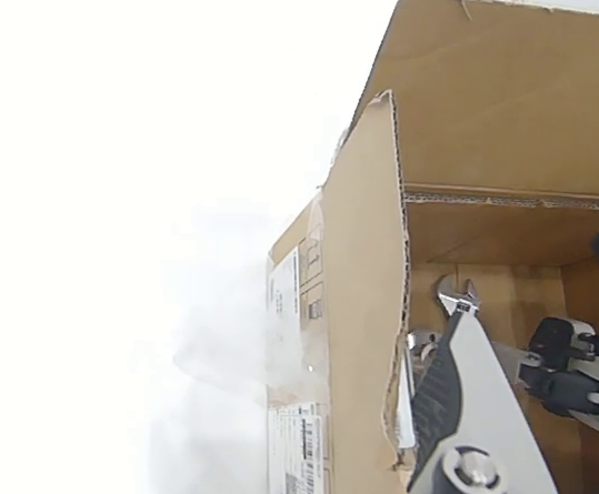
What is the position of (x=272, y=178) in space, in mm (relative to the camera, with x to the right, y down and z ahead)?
(-26, -66, 527)

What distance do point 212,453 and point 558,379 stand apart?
0.274 metres

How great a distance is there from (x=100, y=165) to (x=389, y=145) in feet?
1.050

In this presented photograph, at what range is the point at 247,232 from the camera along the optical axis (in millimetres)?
503

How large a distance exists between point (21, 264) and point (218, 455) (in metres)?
0.241

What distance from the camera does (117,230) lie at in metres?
0.466

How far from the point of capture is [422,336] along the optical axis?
518 mm

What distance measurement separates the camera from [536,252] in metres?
0.524

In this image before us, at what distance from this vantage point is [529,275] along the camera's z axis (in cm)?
57.2

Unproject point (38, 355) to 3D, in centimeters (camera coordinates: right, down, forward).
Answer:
(-22.0, 9.2, 41.5)

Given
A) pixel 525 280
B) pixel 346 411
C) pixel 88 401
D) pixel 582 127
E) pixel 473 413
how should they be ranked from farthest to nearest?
pixel 525 280, pixel 88 401, pixel 582 127, pixel 346 411, pixel 473 413

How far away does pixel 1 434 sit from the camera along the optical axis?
0.388m

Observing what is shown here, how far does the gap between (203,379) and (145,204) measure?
169 mm

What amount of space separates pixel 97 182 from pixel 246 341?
0.660 feet

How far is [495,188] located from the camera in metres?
0.390

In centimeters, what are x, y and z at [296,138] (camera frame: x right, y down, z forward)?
(-0.4, -10.7, 54.5)

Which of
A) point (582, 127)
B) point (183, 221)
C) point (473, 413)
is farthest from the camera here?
point (183, 221)

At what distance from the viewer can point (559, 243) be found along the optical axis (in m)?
0.501

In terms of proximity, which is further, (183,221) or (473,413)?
(183,221)

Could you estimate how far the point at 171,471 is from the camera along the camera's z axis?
0.424 metres

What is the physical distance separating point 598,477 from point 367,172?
0.414 metres

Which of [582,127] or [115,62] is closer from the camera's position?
[582,127]

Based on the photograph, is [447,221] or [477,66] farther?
[447,221]
